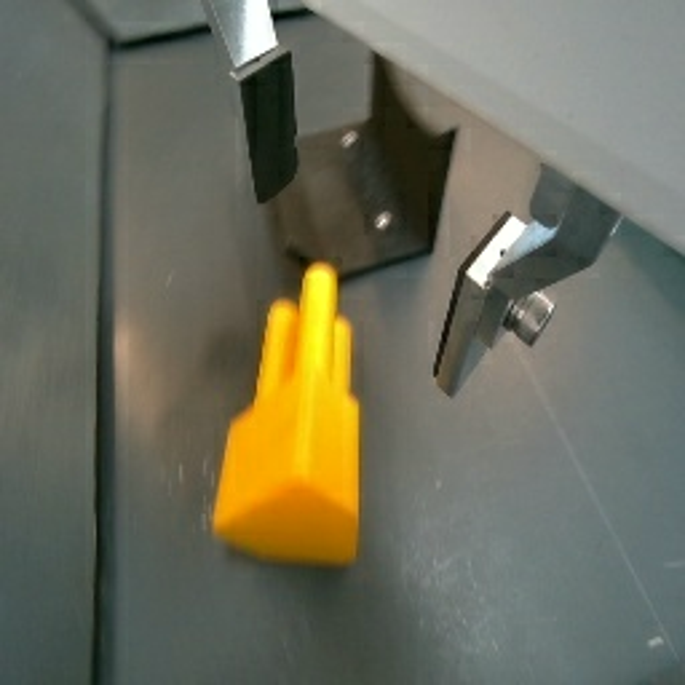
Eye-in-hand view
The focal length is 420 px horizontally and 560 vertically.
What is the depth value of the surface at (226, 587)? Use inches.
That's 7.9in.
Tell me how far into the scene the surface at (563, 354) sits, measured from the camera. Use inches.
Depth: 10.2in.
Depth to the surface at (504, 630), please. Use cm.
Roughly 19.2cm from the viewpoint.
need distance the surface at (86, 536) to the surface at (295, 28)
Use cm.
I'd say 40.8cm.
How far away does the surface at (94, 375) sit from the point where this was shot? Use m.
It's 0.240m away.
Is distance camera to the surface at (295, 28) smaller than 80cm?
Yes.
